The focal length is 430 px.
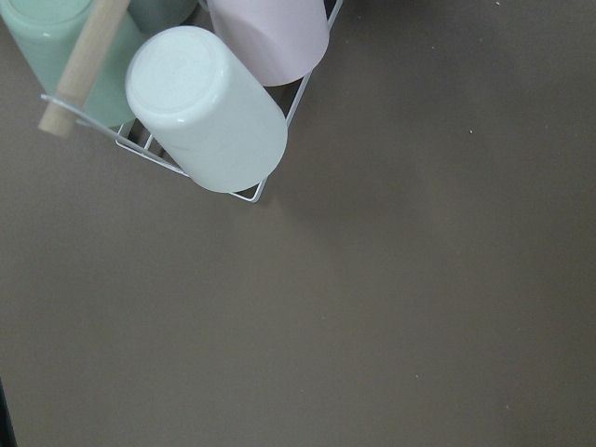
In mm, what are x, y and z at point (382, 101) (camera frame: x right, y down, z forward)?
(70, -104, 361)

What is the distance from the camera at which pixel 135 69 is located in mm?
216

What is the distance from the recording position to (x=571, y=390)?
33.6 cm

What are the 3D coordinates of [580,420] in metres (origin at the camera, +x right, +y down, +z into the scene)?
(0.219, 0.151, 0.334)

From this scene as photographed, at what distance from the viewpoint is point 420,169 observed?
356mm

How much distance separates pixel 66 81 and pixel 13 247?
250 millimetres

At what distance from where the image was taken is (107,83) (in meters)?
0.258

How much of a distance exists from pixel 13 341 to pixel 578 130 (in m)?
0.510

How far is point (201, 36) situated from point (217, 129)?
4.5 centimetres

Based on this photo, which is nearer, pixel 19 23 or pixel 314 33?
pixel 19 23

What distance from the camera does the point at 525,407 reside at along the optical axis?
33.8 cm

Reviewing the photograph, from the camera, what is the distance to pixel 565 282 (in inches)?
13.40

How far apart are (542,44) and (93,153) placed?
39.0 centimetres

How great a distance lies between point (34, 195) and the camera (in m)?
0.386

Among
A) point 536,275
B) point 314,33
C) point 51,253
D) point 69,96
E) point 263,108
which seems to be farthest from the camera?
point 51,253

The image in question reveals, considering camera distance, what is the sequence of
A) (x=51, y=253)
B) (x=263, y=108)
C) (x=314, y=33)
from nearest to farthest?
1. (x=263, y=108)
2. (x=314, y=33)
3. (x=51, y=253)

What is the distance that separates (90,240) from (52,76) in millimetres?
172

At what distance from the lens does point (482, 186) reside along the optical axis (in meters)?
0.350

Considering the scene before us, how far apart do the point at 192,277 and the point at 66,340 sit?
125mm

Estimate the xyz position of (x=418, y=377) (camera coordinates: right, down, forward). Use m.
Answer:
(0.096, 0.121, 0.347)

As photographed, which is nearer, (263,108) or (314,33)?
(263,108)

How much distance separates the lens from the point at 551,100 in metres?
0.349
